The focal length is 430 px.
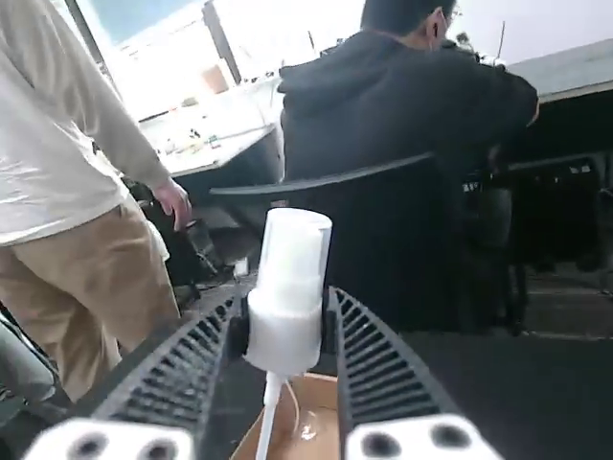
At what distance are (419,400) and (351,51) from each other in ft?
2.452

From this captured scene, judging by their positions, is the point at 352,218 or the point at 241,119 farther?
the point at 241,119

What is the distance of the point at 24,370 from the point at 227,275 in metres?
0.957

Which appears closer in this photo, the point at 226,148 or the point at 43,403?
the point at 43,403

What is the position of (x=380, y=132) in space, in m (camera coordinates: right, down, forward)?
(0.135, -0.154, 0.720)

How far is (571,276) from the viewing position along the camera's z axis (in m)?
1.389

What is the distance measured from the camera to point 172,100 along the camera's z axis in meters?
2.689

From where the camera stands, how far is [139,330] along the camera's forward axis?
0.998 m

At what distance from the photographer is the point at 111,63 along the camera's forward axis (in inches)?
107.57

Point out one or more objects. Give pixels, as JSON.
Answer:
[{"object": "long thin tube", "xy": [267, 422]}]

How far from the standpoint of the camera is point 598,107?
120.6 centimetres

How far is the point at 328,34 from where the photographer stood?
6.665ft

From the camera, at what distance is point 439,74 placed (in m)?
0.678

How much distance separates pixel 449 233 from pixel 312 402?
0.399m

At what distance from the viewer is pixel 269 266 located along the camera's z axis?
0.128m

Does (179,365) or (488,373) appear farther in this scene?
(488,373)

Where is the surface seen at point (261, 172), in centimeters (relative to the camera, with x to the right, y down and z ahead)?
(-19.5, -27.7, 224.4)

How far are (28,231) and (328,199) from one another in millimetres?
593
